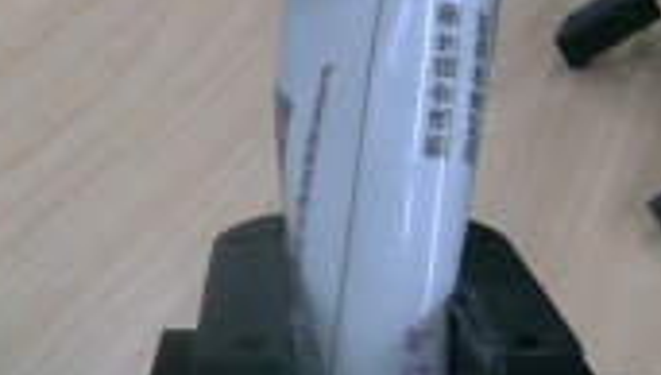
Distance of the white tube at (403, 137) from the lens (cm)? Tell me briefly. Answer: 8.8 centimetres.
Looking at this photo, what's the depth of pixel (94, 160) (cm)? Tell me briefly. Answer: Roughly 28.7 centimetres from the viewpoint.
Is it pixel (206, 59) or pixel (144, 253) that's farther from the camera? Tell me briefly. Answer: pixel (206, 59)
